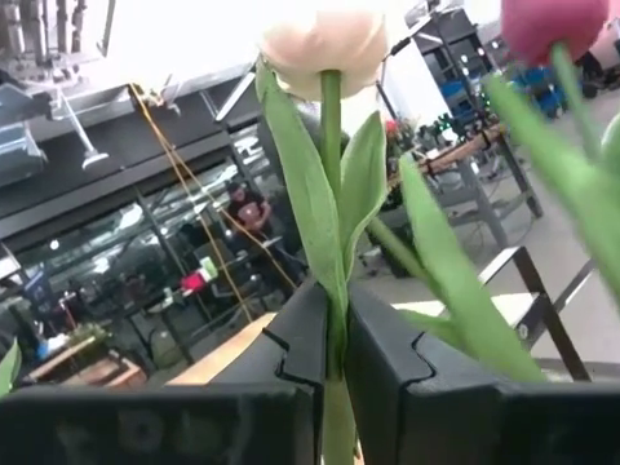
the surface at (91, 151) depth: 409 centimeters.
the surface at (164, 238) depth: 439 centimeters.
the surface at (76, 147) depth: 418 centimeters.
